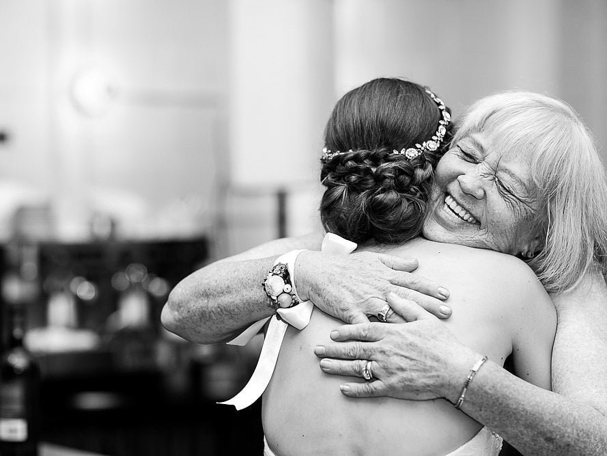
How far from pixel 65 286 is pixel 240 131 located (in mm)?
1903

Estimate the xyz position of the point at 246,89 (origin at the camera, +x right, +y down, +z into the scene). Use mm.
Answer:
(-234, -569, 3373)

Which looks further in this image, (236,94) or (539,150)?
(236,94)

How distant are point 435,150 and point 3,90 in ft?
17.1

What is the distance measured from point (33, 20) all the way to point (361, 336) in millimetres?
5443

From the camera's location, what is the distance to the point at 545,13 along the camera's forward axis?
4.08 m

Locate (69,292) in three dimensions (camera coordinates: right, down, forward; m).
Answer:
(-1.39, 0.38, 4.85)

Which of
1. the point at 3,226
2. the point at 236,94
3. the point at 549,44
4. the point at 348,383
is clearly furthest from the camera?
the point at 3,226

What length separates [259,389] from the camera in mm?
1498

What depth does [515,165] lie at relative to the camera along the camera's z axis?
57.8 inches

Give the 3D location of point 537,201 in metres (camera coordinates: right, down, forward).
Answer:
(0.42, -0.05, 1.48)

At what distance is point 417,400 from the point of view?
135cm

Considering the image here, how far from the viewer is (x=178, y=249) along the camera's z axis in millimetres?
5209

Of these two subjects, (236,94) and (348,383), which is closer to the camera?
(348,383)

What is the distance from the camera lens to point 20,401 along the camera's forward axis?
197cm

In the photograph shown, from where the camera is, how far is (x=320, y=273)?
58.1 inches

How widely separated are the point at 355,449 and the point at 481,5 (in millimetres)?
3374

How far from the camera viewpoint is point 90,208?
6.11 meters

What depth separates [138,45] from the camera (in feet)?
20.5

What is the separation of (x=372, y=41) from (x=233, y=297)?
2.89 m

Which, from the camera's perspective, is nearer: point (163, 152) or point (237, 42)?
point (237, 42)

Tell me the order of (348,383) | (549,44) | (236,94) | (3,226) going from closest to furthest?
(348,383)
(236,94)
(549,44)
(3,226)

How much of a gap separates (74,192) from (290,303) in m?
4.96
